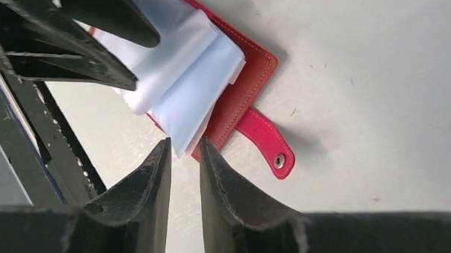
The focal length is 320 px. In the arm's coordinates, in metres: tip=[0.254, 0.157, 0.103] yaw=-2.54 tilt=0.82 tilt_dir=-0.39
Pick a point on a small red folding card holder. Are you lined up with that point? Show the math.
Small red folding card holder: at (234, 114)
Going straight down, the gripper lands at: (251, 108)
Offset right in the picture: about -0.012 m
Offset up in the picture: about -0.006 m
Picture right, in the arm's axes = (cos(yaw), sin(yaw)) = (cos(-2.54), sin(-2.54)) = (-0.824, -0.566)
Picture up, in the arm's axes = (-sin(yaw), cos(yaw)) = (0.566, -0.824)
Move = offset right * picture right + offset up * picture up = -0.012 * (-0.824, -0.566) + (-0.006) * (0.566, -0.824) = (0.006, 0.012) m
Goal = tip + move = (0.254, 0.157) + (0.006, 0.012) = (0.260, 0.169) m
Distance to move = sqrt(0.006^2 + 0.012^2) = 0.013 m
Lined up (within 0.02 m)? 0.013 < 0.02, so yes
